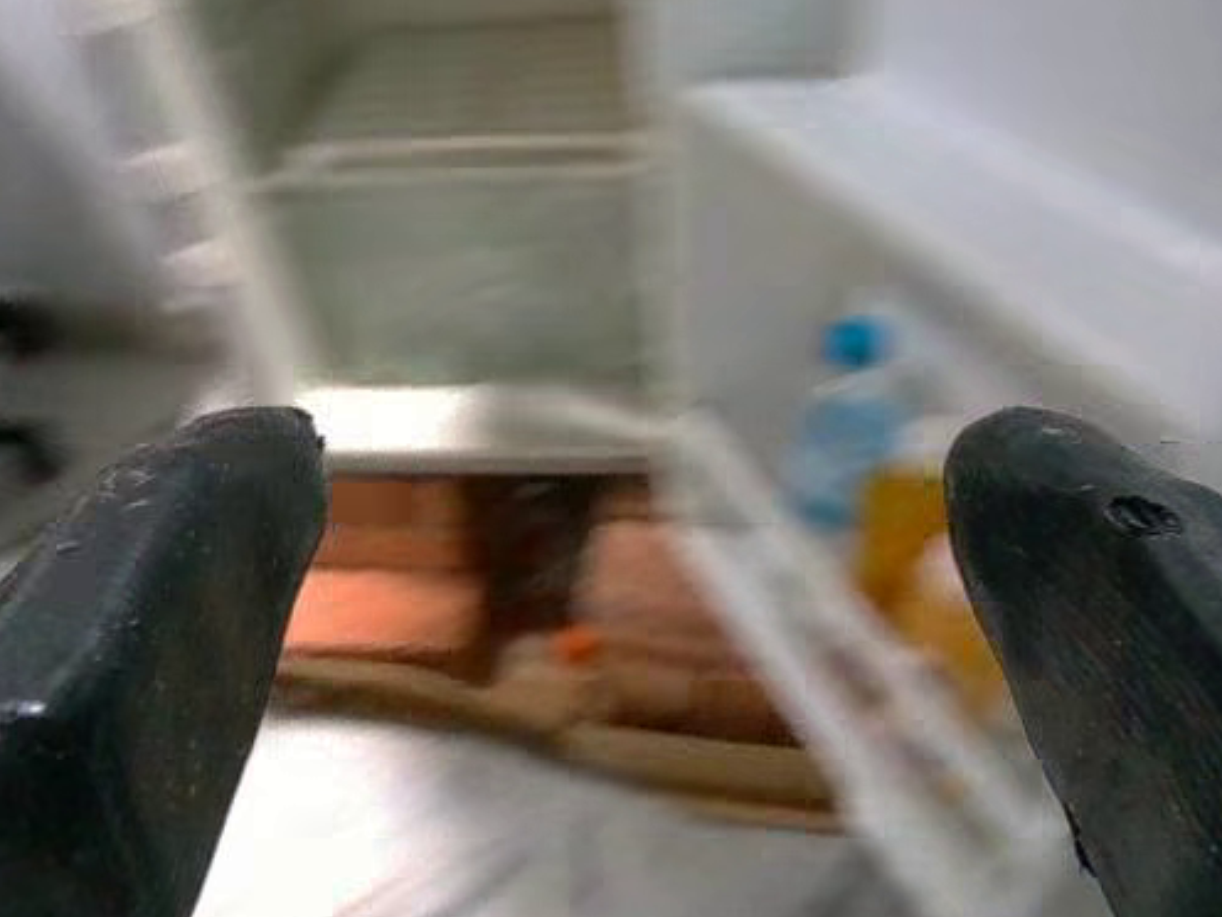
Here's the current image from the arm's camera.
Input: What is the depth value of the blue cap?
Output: 49.6 cm
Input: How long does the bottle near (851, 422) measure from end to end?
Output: 11.5 cm
